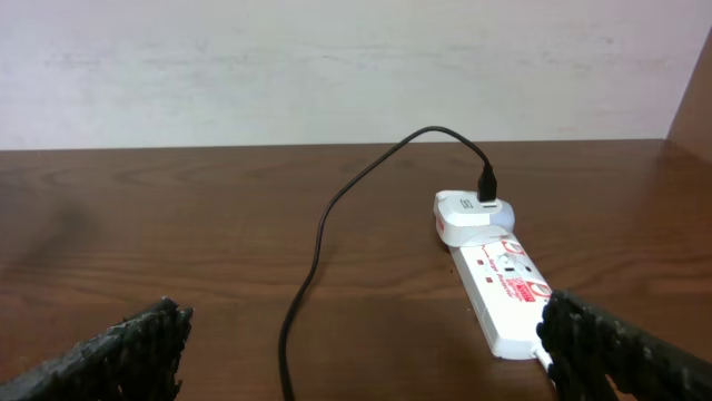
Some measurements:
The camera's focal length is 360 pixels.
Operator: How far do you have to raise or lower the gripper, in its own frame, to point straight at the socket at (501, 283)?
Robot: 0.12 m down
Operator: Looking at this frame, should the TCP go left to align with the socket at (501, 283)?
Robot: No
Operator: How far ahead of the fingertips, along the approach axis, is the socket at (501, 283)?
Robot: Roughly 0.18 m
